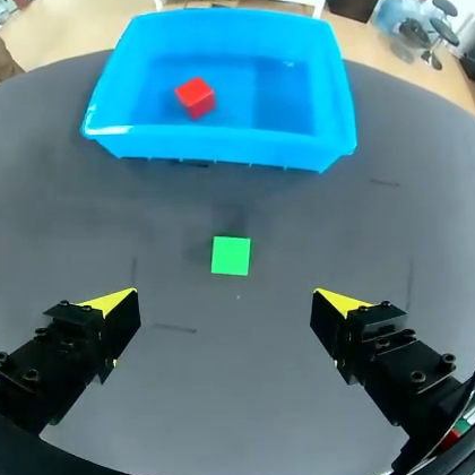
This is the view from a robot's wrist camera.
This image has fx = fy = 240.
Q1. Depth of the red cube seen at (196, 96) from the viewer in centimeters?
A1. Close to 21.1 cm.

Q2. open gripper how much for the green cube seen at (230, 256) in centimeters?
A2. The green cube seen at (230, 256): about 3.2 cm.

Q3. Estimate how far the green cube seen at (230, 256) lies from the blue plastic box seen at (224, 145) in the physical scene. Give it in centimeters.
A3. Around 8.9 cm.

Q4. Guess how far the blue plastic box is from the lens. Give it in centimeters.
A4. About 18.6 cm.

